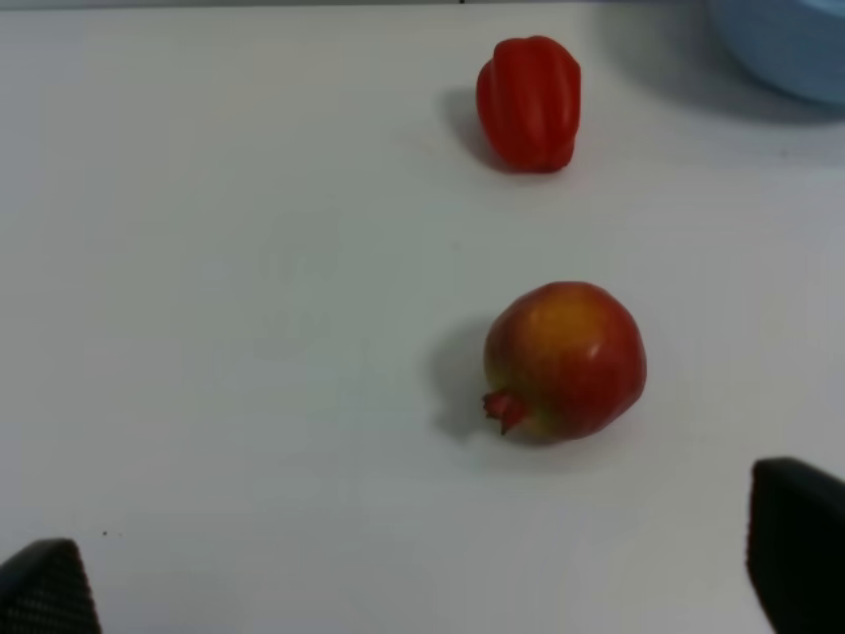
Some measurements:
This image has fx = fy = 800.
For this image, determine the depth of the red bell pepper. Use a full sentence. The estimated depth of the red bell pepper from the camera is 50.6 cm.
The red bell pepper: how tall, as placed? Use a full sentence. In this pose, the height of the red bell pepper is 6.5 cm.
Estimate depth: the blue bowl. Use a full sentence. The scene depth at the blue bowl is 50.1 cm.
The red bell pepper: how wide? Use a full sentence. The estimated width of the red bell pepper is 6.7 cm.
